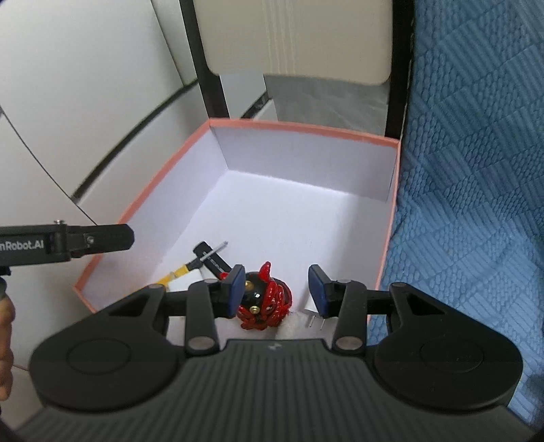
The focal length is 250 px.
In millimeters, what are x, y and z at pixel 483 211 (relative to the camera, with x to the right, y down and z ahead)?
(300, -5, 274)

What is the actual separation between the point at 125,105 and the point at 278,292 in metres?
0.47

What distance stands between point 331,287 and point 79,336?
0.311 ft

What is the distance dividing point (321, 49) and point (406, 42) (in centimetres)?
10.0

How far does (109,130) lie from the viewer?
1.352ft

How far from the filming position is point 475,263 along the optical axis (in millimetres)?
285

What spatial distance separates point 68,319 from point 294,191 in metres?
0.58

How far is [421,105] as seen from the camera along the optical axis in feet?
0.79

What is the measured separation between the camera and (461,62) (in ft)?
0.58

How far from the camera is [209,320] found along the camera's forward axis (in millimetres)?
69

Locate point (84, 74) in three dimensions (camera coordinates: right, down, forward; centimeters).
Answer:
(-34.7, -25.6, 30.7)

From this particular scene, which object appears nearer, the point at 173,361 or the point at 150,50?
the point at 173,361

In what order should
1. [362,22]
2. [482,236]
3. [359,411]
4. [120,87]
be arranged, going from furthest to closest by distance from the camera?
[120,87]
[482,236]
[362,22]
[359,411]

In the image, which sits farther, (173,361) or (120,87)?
(120,87)

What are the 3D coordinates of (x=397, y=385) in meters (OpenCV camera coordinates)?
(0.026, 0.036, 0.040)

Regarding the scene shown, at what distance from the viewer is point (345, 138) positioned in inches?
12.47

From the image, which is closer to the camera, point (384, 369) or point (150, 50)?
point (384, 369)

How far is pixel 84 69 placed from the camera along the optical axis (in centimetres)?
30.1

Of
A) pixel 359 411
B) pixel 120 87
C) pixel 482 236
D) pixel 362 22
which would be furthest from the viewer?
pixel 120 87

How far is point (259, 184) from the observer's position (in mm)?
454

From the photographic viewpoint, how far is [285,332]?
9.67 inches

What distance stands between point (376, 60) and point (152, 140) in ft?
1.65

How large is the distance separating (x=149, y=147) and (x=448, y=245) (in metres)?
0.63
